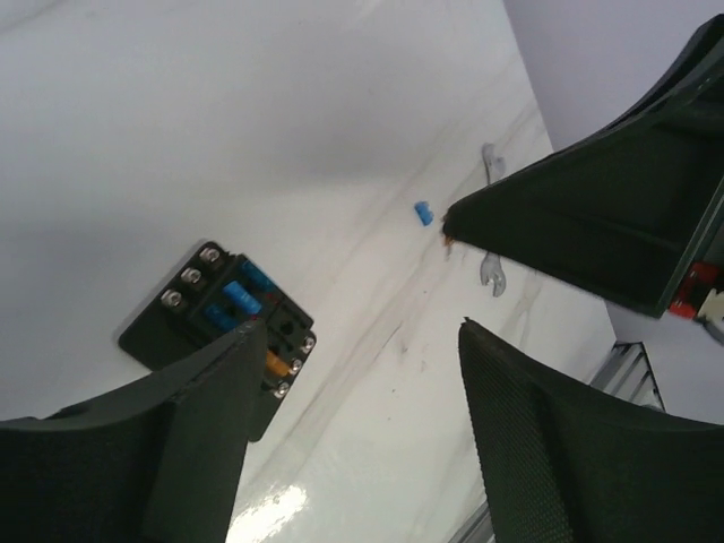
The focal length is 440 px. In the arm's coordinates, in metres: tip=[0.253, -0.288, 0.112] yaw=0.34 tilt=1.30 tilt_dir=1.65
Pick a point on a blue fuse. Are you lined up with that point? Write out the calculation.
Blue fuse: pixel (234, 291)
Where the gripper would land if it went straight down: (216, 355)
Offset right in the picture: about -0.007 m, after correcting for the viewing angle (in raw pixels, the point is right of the landing spot)
Offset up in the picture: about 0.026 m
Picture right, in the arm's axes = (cos(yaw), sin(yaw)) = (cos(0.34), sin(0.34)) = (0.943, 0.333)
Picture up, in the arm's axes = (-sin(yaw), cos(yaw)) = (-0.333, 0.943)
Move = offset right * picture right + offset up * picture up = -0.007 * (0.943, 0.333) + 0.026 * (-0.333, 0.943) = (-0.015, 0.022) m
Target = tip + move = (0.253, -0.288) + (-0.015, 0.022) = (0.238, -0.266) m
Length of the move = sqrt((-0.015)^2 + 0.022^2) = 0.027 m
Lined up (within 0.02 m)? 0.027 >= 0.02, so no
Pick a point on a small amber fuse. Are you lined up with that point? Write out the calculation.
Small amber fuse: pixel (277, 367)
Where the gripper would land if it went straight down: (216, 355)
Offset right in the picture: about 0.018 m
Offset up in the picture: about -0.006 m
Picture right, in the arm's axes = (cos(yaw), sin(yaw)) = (cos(0.34), sin(0.34)) = (0.943, 0.333)
Picture up, in the arm's axes = (-sin(yaw), cos(yaw)) = (-0.333, 0.943)
Move = offset right * picture right + offset up * picture up = 0.018 * (0.943, 0.333) + (-0.006) * (-0.333, 0.943) = (0.019, 0.000) m
Target = tip + move = (0.253, -0.288) + (0.019, 0.000) = (0.272, -0.288) m
Length of the move = sqrt(0.019^2 + 0.000^2) = 0.019 m
Lined up (within 0.02 m)? 0.019 < 0.02, so yes
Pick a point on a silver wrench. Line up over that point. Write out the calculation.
Silver wrench: pixel (491, 270)
Where the gripper would land if it went straight down: (216, 355)
Offset right in the picture: about 0.250 m
Offset up in the picture: about 0.099 m
Picture right, in the arm's axes = (cos(yaw), sin(yaw)) = (cos(0.34), sin(0.34)) = (0.943, 0.333)
Picture up, in the arm's axes = (-sin(yaw), cos(yaw)) = (-0.333, 0.943)
Move = offset right * picture right + offset up * picture up = 0.250 * (0.943, 0.333) + 0.099 * (-0.333, 0.943) = (0.203, 0.177) m
Target = tip + move = (0.253, -0.288) + (0.203, 0.177) = (0.456, -0.111) m
Length of the move = sqrt(0.203^2 + 0.177^2) = 0.269 m
Lined up before the move (within 0.02 m)? 0.269 >= 0.02, so no
